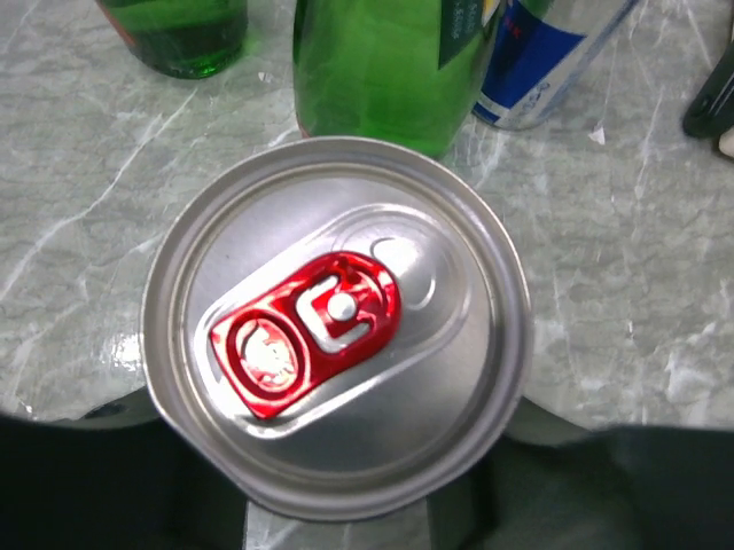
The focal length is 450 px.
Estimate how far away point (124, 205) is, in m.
0.198
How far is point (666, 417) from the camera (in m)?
0.199
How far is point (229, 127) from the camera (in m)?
0.214
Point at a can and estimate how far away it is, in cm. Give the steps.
Position in the image: (337, 327)
Opposite edges: (215, 465), (466, 185)
Size in pixels = √((466 - 215)² + (465 - 185)²) = 376 px
Actual size ≈ 5.4 cm
Depth = focal length × actual size / size in pixels = 450 × 5.4 / 376 = 6.5 cm
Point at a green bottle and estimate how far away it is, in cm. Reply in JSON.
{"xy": [391, 71], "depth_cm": 12.8}
